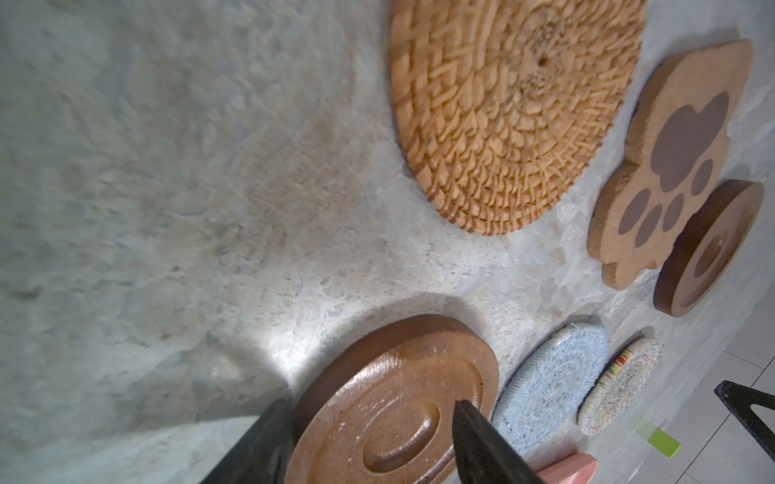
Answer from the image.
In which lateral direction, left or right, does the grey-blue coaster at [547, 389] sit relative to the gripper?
right
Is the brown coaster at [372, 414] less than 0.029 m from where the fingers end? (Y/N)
Y
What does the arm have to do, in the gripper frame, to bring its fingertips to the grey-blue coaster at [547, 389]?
0.119 m right, 0.068 m down and 0.064 m forward
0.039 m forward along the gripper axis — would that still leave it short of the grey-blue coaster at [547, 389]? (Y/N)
Y
